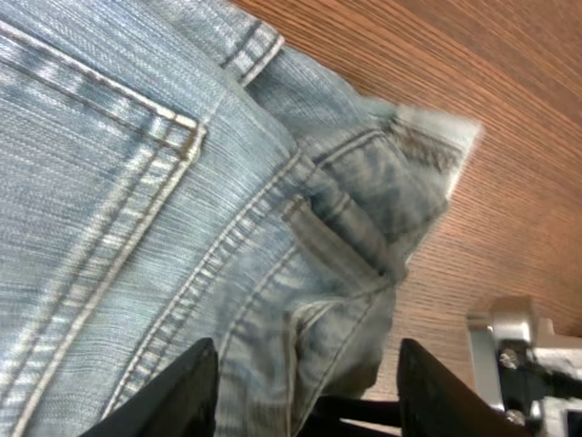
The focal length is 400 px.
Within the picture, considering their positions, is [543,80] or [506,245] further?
[506,245]

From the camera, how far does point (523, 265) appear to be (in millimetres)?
257

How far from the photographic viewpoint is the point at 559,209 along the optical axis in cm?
25.5

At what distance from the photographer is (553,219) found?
0.838 ft

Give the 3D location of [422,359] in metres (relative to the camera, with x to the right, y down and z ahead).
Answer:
(0.027, 0.029, 0.080)

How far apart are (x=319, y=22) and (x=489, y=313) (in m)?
0.138

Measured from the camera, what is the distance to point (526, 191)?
239mm

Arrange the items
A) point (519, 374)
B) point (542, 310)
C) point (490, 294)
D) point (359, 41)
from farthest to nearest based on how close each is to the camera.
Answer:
1. point (542, 310)
2. point (490, 294)
3. point (359, 41)
4. point (519, 374)

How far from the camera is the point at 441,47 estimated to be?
19.2 cm

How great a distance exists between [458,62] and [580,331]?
0.251m

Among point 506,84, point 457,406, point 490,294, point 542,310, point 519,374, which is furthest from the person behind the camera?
point 542,310

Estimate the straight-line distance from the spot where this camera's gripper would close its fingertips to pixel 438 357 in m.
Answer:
0.190

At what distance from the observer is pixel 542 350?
0.436 feet

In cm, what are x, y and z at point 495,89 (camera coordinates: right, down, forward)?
(11.2, -7.1, 20.9)

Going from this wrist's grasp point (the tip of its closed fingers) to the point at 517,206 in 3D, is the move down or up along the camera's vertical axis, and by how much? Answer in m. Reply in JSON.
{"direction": "up", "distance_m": 0.041}

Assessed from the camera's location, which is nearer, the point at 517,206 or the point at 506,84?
the point at 506,84

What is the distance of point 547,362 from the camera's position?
0.132 metres

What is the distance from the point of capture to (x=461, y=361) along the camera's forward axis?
261 millimetres

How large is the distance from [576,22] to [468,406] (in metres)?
0.251

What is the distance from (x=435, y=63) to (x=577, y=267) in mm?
201

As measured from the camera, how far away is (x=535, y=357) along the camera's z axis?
0.438ft

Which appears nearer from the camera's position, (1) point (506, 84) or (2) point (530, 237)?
(1) point (506, 84)

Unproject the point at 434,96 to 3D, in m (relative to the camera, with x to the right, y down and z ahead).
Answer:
(0.074, -0.062, 0.197)

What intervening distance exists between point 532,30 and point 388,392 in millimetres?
227

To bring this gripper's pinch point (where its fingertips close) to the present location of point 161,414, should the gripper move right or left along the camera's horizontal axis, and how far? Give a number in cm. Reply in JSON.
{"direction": "left", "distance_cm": 2.5}

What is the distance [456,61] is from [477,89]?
0.069 feet

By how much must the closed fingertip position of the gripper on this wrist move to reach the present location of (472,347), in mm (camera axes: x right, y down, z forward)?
(64, 14, 48)
